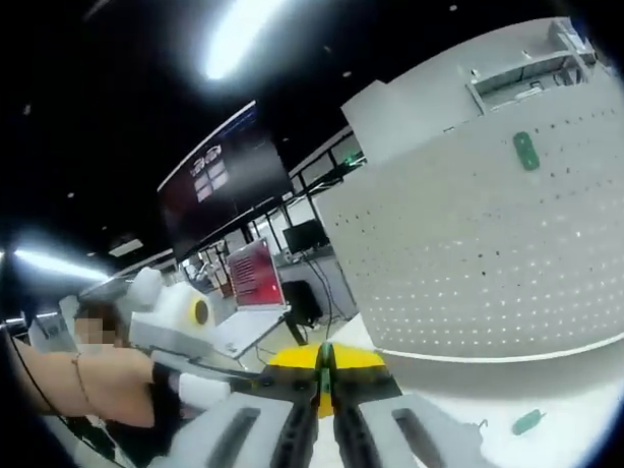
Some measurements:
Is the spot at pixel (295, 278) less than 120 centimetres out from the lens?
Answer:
No.
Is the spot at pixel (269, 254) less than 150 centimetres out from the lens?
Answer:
Yes.
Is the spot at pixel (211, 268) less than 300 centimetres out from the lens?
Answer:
No.
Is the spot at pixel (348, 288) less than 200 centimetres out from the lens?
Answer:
No.
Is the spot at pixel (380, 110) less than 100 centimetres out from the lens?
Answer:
No.
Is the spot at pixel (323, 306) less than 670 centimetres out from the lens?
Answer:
Yes.
